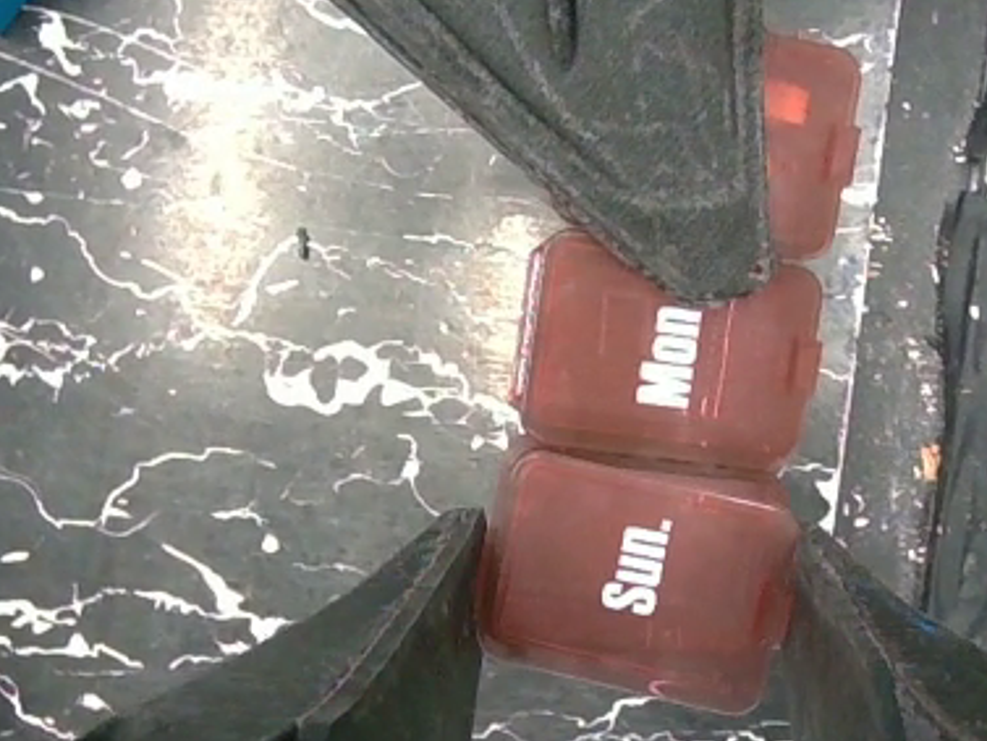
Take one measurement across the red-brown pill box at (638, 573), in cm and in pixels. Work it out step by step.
Real span ≈ 3.1 cm
Endpoints: (625, 687), (651, 471)
Apparent span = sqrt((651 - 625)^2 + (687 - 471)^2) = 218 px
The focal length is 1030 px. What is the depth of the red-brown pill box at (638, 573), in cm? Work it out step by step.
Depth = focal length * real span / apparent span = 1030 * 3.1 / 218 = 14.6 cm
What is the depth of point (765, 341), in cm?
13.7
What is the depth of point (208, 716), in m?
0.08
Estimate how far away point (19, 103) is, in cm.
35.6
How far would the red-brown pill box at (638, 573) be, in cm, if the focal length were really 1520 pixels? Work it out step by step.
Depth = focal length * real span / apparent span = 1520 * 3.1 / 218 = 21.6 cm
